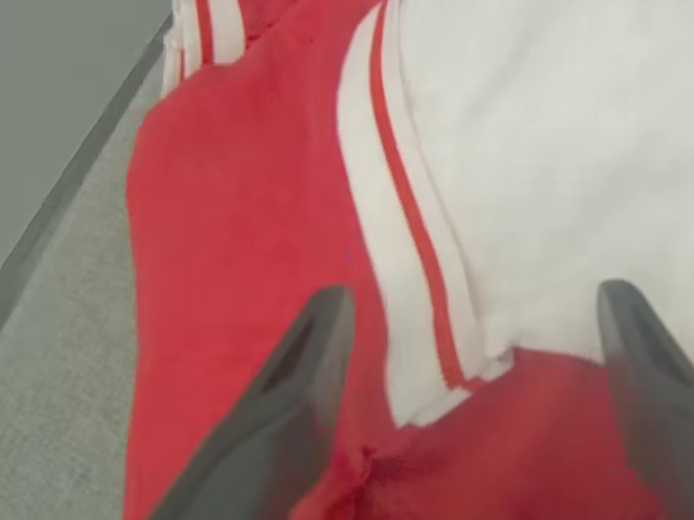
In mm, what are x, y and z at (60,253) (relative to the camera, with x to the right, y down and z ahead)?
(-99, -3, 248)

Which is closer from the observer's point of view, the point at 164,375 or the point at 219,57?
the point at 164,375

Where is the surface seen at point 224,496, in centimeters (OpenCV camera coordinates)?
(-1.3, 2.6, 7.2)

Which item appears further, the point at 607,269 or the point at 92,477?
the point at 92,477

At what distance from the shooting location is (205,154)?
0.19 meters

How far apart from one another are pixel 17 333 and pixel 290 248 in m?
0.12

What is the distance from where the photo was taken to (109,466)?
0.687 feet

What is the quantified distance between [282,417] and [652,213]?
9.3cm

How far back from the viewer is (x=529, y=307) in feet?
0.44

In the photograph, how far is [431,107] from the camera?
0.16 m

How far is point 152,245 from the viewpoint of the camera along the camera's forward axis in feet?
0.62

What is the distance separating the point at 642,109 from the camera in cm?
13.2

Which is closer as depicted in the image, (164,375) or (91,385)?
(164,375)

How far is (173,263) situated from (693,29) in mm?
149

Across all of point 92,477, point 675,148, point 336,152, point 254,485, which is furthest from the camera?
point 92,477

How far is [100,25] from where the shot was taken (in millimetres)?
515

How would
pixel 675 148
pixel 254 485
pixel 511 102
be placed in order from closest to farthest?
pixel 254 485 → pixel 675 148 → pixel 511 102

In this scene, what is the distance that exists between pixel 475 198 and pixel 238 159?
74 mm

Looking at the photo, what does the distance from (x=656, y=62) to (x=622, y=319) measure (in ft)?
0.26

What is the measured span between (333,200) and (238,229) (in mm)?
28

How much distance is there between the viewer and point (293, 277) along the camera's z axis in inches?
6.51

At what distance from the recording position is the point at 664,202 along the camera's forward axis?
0.13m

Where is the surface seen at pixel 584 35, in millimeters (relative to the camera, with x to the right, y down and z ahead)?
(58, -56, 145)
